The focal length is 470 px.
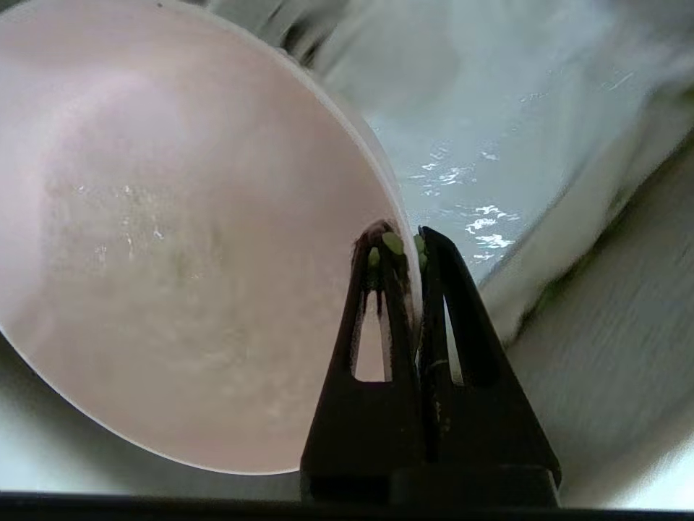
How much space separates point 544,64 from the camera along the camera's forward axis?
1.118ft

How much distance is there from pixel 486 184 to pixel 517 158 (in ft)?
0.102

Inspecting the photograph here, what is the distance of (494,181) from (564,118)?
0.069 meters

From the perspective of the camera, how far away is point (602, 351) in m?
0.278

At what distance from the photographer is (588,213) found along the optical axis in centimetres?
35.5

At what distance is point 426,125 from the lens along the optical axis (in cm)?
36.9

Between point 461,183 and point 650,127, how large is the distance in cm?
14.2

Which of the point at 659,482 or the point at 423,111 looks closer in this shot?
the point at 659,482

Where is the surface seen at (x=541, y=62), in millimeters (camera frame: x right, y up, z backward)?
(145, 147, -341)

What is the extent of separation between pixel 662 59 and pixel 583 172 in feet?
0.294

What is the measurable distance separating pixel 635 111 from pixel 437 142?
0.146 metres

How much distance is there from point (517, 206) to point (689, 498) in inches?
9.09

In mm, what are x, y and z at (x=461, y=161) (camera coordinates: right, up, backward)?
(92, 80, -373)

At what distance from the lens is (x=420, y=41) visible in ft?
1.161

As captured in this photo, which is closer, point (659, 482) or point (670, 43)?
point (659, 482)

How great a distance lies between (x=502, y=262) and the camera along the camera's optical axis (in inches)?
15.05

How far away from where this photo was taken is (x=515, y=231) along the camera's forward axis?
0.375 meters

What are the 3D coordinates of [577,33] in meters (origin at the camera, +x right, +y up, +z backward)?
(0.165, 0.162, -0.327)

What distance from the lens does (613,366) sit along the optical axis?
0.260 metres

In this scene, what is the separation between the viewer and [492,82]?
35.4cm
